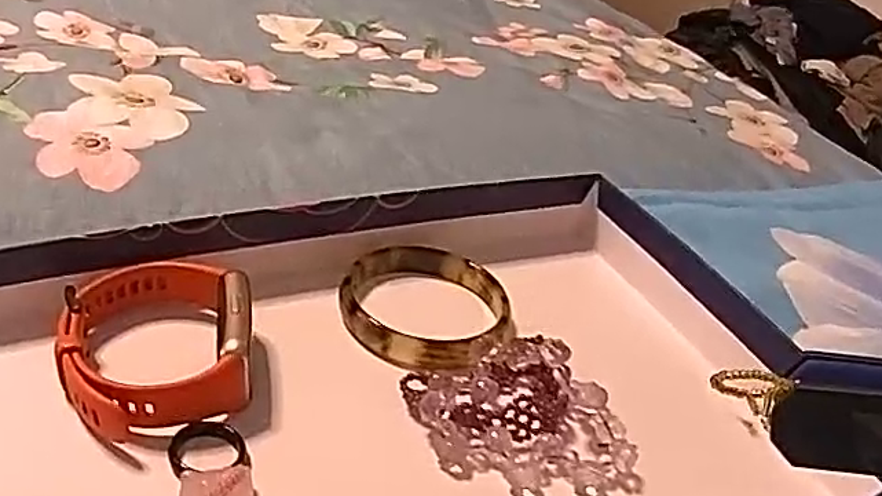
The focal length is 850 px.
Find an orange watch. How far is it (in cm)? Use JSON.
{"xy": [112, 408], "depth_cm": 23.3}
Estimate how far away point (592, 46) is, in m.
0.87
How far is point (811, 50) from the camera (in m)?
1.41
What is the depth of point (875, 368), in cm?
15.7
